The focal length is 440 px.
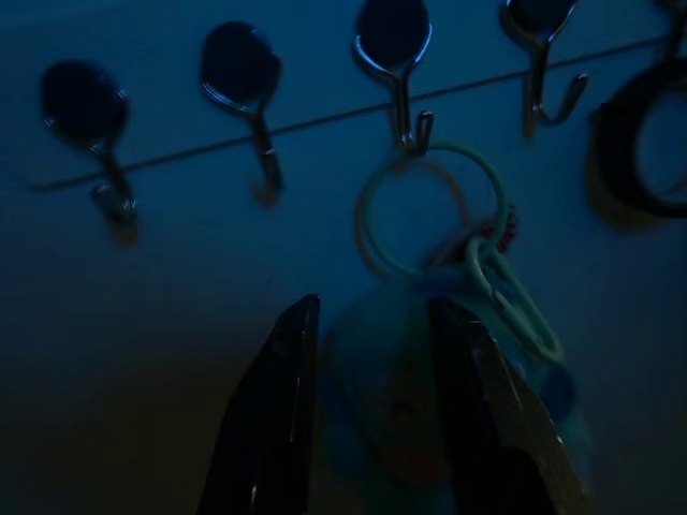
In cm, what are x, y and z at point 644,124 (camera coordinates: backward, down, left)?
(-13.3, -4.0, -9.1)

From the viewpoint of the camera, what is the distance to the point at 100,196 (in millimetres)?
113

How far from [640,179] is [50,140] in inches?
6.43

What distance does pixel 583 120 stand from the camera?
13.2 cm

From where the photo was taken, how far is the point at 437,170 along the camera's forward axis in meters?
0.128

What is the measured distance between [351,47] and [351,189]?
37mm

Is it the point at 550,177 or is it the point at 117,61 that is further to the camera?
the point at 550,177

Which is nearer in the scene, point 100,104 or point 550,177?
point 100,104

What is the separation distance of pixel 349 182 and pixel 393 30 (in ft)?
0.134

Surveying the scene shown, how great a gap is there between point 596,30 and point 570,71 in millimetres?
12

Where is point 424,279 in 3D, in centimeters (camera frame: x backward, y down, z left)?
(-12.4, 0.7, -2.2)

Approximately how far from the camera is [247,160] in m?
0.118

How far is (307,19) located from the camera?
10.9 centimetres

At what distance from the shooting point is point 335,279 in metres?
0.129

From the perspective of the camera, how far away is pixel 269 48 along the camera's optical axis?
10.8 cm

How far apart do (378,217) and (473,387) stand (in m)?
0.065

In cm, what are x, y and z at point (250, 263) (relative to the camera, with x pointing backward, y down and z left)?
(-12.6, 0.2, 2.8)

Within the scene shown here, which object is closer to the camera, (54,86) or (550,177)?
(54,86)

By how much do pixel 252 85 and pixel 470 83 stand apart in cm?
6.0

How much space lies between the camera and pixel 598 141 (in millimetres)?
135

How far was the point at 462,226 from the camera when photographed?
13.4 centimetres
